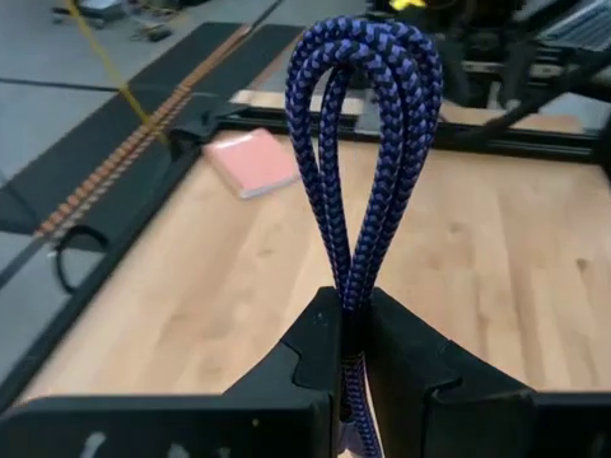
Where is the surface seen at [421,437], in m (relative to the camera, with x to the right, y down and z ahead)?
(0.018, 0.032, 0.062)

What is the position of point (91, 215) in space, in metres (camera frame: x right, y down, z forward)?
(-1.011, -0.063, 1.964)

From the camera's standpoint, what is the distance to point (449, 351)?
0.215 feet

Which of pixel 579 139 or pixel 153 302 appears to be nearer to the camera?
pixel 153 302

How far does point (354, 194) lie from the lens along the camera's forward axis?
0.69 metres

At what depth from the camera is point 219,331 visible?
50.8 cm

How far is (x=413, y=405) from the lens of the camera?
2.55 inches

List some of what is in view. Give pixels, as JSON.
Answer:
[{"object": "blue-purple cable", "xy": [360, 140]}]

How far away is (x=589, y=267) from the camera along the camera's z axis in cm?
55.4

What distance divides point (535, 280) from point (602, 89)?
565 millimetres

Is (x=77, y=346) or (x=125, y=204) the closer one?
(x=77, y=346)

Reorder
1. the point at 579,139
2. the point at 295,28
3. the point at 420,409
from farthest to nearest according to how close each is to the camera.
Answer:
the point at 295,28
the point at 579,139
the point at 420,409

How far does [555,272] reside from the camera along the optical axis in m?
0.55

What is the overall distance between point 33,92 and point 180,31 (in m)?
1.42

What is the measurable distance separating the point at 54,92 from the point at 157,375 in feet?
10.48

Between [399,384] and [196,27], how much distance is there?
14.287ft

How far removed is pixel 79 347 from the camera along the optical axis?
498 mm

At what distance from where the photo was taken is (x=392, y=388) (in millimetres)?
76
